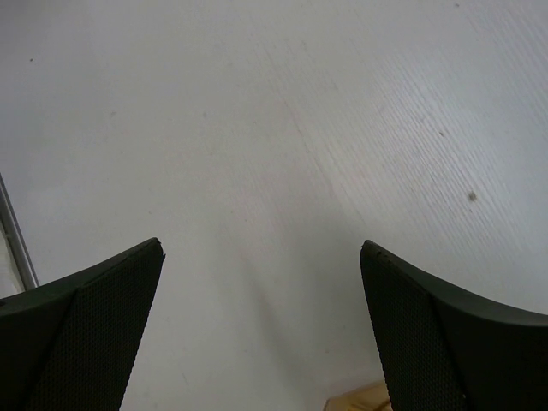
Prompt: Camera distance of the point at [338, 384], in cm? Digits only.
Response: 29.9

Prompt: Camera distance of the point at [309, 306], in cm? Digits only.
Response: 30.8

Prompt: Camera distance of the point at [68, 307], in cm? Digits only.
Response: 8.2

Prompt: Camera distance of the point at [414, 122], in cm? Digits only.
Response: 27.8

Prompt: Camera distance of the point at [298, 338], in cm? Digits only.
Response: 31.1

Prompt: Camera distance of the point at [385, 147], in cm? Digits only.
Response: 28.5

